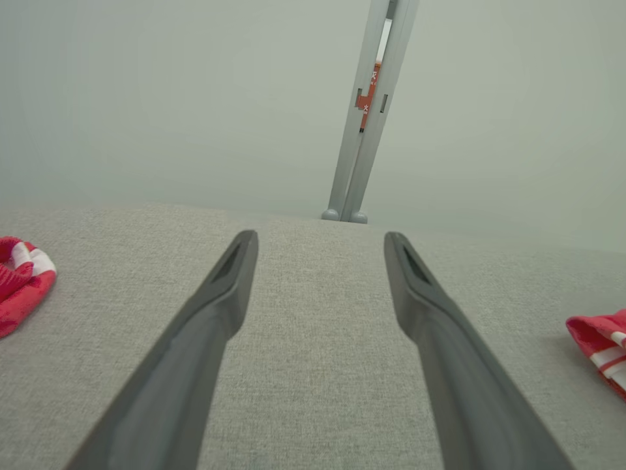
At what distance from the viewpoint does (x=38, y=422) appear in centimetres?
15.9

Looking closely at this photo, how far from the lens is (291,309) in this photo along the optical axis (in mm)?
253

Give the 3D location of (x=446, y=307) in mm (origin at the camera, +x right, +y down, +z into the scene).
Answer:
(32, 17, 75)

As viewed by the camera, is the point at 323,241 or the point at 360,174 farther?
the point at 360,174

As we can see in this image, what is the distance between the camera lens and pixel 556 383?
232 millimetres

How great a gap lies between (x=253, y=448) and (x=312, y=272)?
15.4 centimetres

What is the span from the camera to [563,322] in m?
0.295

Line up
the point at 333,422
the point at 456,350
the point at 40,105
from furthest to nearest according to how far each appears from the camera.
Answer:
the point at 40,105, the point at 333,422, the point at 456,350

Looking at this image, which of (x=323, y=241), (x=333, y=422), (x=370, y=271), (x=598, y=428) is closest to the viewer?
(x=333, y=422)

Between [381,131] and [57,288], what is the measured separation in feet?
1.926

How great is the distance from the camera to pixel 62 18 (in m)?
0.498

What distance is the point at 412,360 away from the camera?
0.750 ft

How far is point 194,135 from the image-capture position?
618 millimetres

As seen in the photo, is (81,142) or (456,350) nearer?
(456,350)

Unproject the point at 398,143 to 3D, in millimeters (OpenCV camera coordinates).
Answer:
(180, -192, 662)

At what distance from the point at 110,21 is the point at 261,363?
618 millimetres

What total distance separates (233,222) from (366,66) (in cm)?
41.7

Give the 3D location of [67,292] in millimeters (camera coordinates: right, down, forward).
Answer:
(-183, 43, 233)

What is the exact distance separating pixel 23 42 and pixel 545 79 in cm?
97.6

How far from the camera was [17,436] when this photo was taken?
5.97 inches

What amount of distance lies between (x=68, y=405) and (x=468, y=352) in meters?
0.206

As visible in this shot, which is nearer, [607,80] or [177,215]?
[177,215]

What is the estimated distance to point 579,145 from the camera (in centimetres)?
69.4
